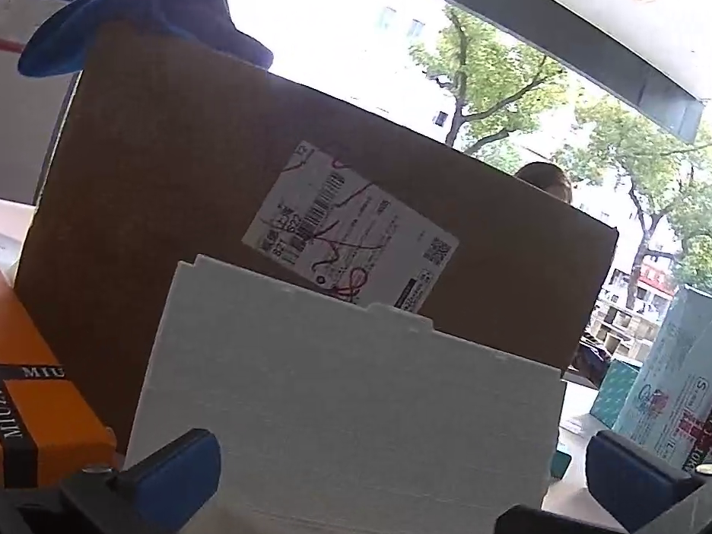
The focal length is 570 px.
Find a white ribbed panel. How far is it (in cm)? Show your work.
Position in the image: (345, 389)
Edges: (319, 528), (380, 305)
Apparent size = sqrt((380 - 319)^2 + (528 - 305)^2) = 231 px
Real size ≈ 10.7 cm
Depth = focal length * real size / apparent size = 570 * 10.7 / 231 = 26.4 cm
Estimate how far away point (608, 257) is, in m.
0.45
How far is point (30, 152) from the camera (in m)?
1.34
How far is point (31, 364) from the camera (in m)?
0.24
